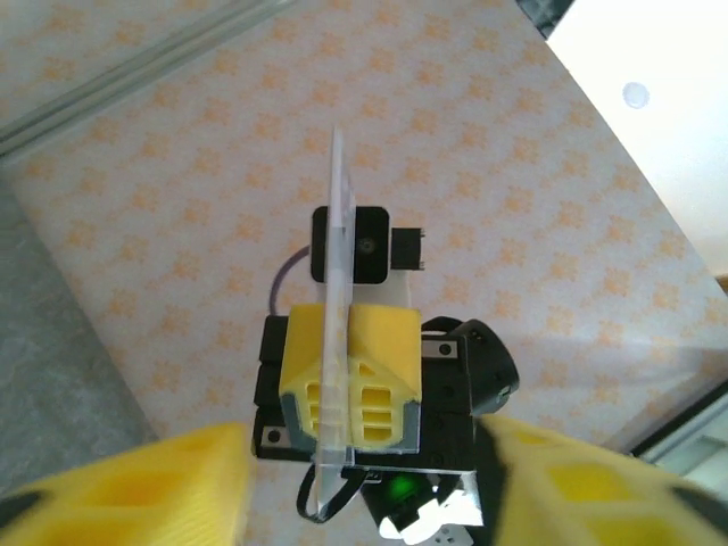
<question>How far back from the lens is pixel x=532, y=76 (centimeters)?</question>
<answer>83.9 cm</answer>
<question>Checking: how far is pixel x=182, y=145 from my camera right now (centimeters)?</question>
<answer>79.3 cm</answer>
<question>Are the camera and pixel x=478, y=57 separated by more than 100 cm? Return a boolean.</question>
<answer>false</answer>
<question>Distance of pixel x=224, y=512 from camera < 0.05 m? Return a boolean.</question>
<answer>false</answer>
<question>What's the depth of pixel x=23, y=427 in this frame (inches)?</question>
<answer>17.5 in</answer>
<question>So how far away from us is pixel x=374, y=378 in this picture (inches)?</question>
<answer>5.7 in</answer>
